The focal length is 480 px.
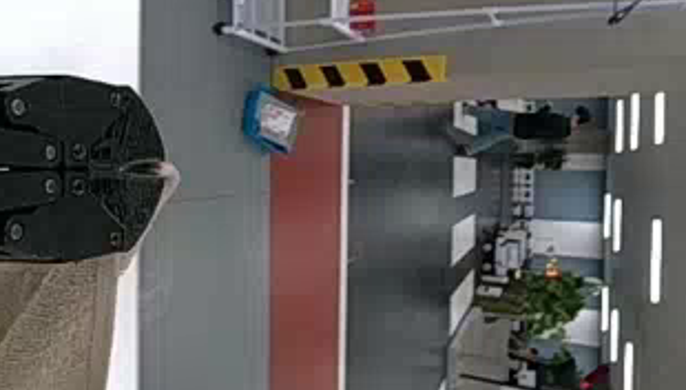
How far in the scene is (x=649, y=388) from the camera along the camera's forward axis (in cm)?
759.3

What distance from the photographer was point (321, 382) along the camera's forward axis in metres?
2.904

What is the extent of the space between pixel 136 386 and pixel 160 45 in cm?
132.7

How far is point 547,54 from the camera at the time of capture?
67.84 inches

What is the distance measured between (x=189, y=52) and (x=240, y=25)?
25.7cm

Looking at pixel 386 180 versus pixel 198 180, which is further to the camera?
pixel 386 180

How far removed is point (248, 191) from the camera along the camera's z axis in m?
2.091

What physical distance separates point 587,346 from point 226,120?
13.213 meters

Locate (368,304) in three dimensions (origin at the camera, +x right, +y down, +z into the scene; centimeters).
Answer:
(18.2, 80.2, 359.0)

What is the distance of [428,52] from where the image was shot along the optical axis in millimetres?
1889

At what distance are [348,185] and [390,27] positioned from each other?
54.43 inches

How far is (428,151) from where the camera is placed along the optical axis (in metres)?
5.125

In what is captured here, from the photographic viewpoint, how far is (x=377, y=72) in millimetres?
1996

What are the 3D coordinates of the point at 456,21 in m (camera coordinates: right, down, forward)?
(0.432, -0.663, 1.808)

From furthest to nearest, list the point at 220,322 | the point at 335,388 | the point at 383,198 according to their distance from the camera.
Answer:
the point at 383,198 > the point at 335,388 > the point at 220,322

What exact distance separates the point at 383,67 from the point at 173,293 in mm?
1202

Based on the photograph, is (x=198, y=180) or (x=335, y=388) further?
(x=335, y=388)

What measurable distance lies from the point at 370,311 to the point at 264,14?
7.862ft

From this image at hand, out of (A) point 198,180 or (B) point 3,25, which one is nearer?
(B) point 3,25

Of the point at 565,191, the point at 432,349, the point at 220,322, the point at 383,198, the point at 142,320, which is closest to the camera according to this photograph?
the point at 142,320

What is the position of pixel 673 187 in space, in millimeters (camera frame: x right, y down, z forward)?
(4353, -109, 6456)

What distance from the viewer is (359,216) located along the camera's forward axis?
11.021 feet

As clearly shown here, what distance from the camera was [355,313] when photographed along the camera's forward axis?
3346 millimetres
